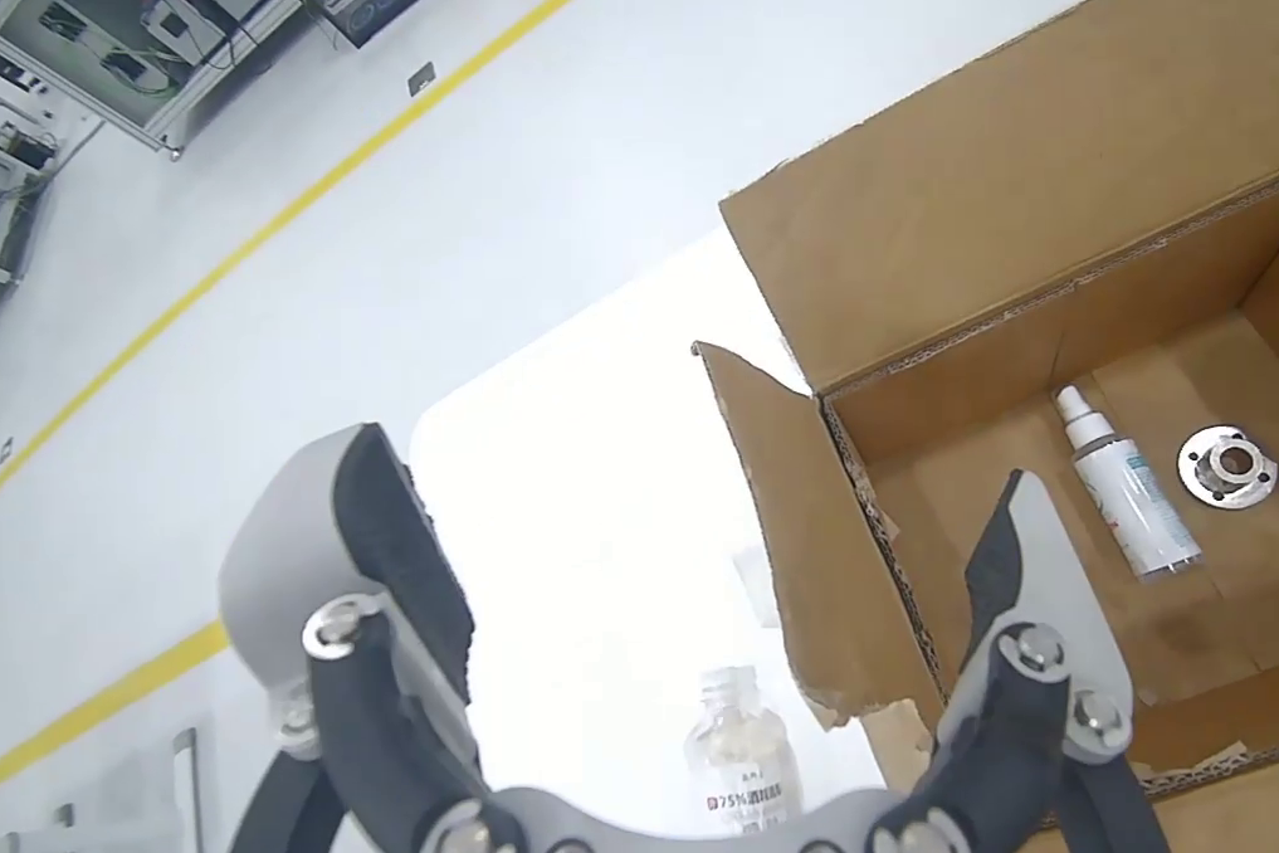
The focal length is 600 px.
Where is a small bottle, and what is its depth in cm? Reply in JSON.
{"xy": [1156, 544], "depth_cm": 36.3}
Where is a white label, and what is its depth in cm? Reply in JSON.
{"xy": [742, 798], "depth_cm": 44.8}
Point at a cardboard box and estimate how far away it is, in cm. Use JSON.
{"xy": [1145, 206], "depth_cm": 29.4}
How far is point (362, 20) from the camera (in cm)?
228.6
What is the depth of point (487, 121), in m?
1.877
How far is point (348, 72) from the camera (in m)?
2.332
